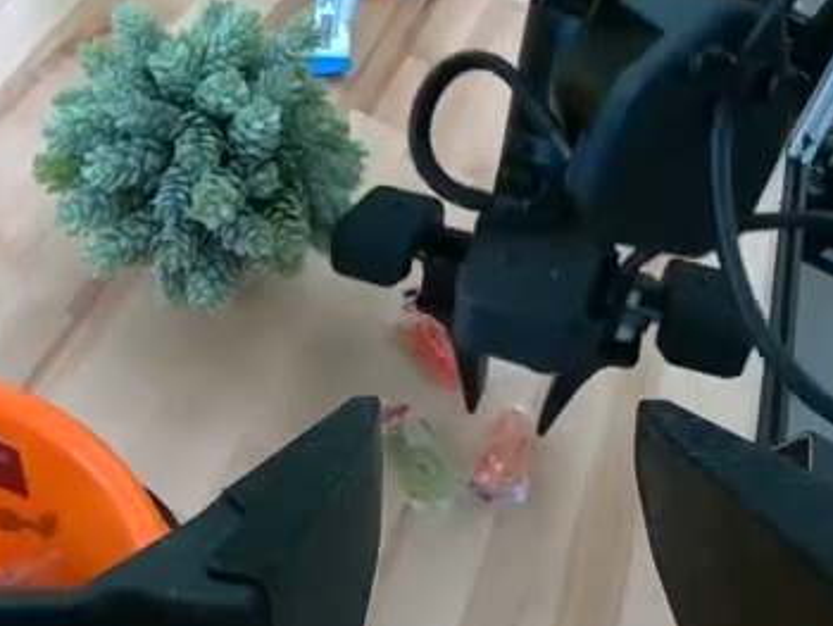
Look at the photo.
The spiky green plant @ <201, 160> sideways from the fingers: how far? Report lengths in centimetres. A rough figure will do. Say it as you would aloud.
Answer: Left by eleven centimetres
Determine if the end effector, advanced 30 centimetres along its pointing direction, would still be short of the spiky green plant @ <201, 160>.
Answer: No
